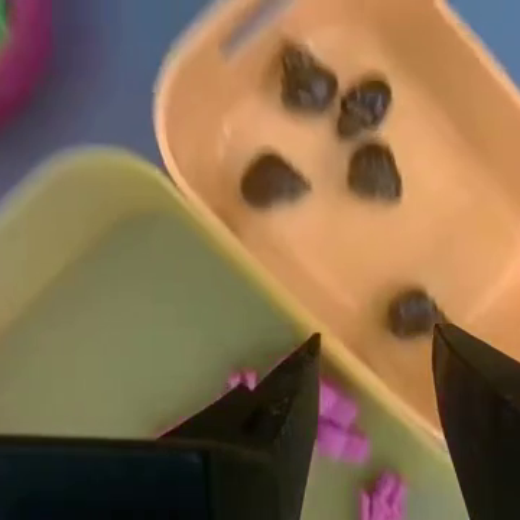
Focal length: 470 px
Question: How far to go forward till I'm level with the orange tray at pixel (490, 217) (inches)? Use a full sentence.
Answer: Along the gripper's pointing direction, the orange tray at pixel (490, 217) lies ahead of the fingertips by 3.8 in.

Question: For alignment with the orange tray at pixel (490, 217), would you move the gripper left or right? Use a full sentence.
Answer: For alignment with the orange tray at pixel (490, 217), the direction of travel is right.

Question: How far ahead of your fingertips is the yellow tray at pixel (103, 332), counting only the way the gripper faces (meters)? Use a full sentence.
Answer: Looking down the gripper's axis, the fingertips are behind the yellow tray at pixel (103, 332) by 0.057 m.

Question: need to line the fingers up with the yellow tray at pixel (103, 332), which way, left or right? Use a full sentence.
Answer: Relative to the end effector, the yellow tray at pixel (103, 332) falls on the left.

